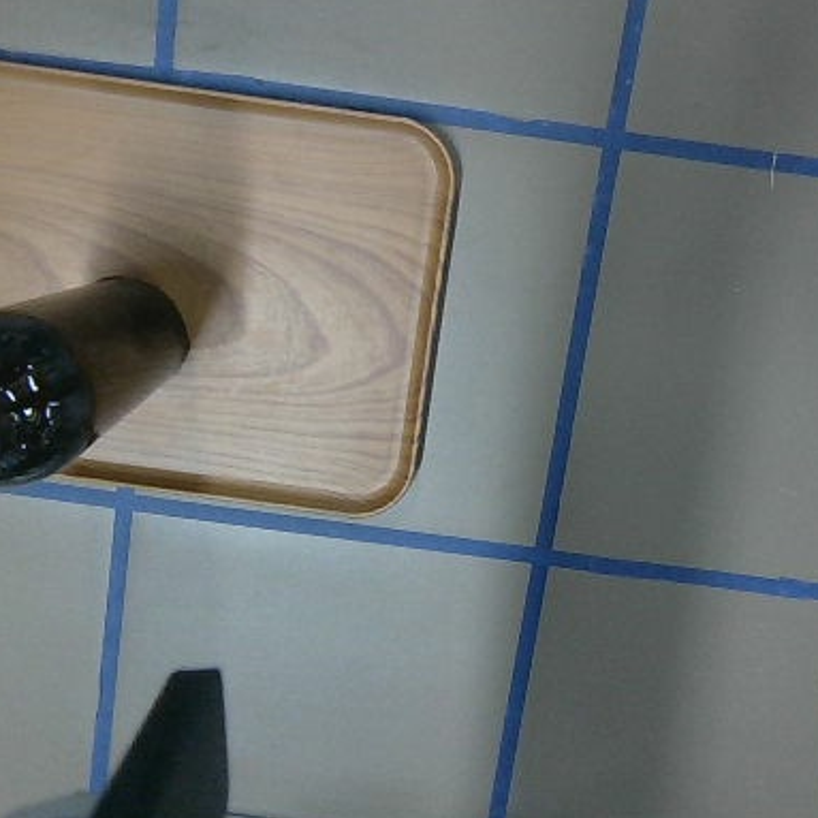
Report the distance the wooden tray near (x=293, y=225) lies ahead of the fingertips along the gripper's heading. roughly 38.6cm
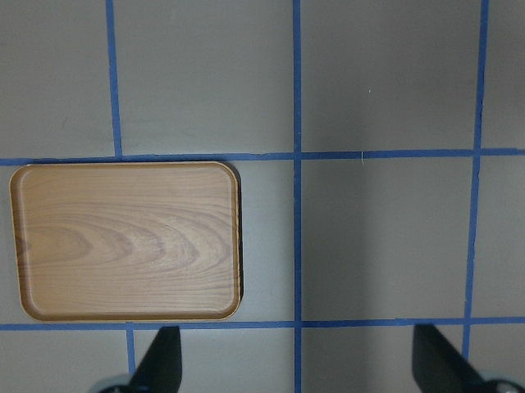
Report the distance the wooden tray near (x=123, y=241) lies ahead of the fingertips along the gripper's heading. roughly 36.5cm
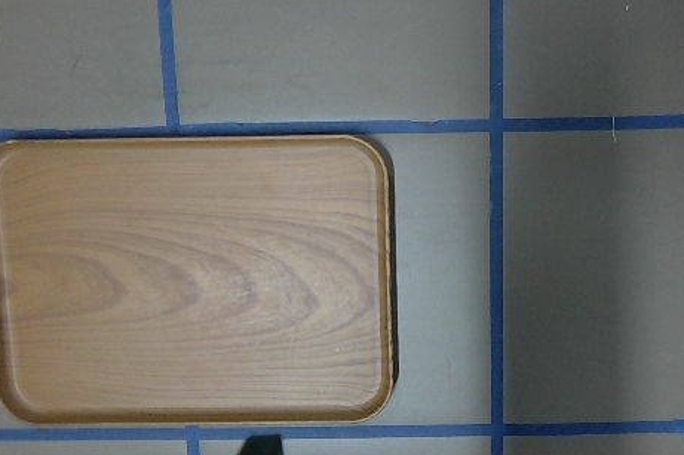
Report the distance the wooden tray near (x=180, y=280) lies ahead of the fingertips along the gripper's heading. roughly 36.6cm
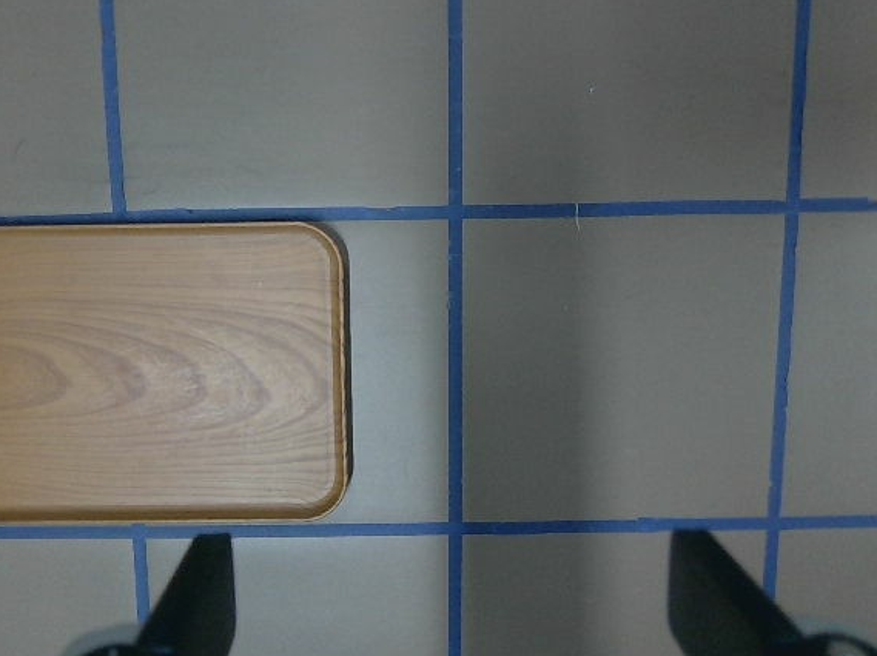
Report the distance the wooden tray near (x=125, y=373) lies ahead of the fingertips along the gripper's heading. roughly 36.5cm
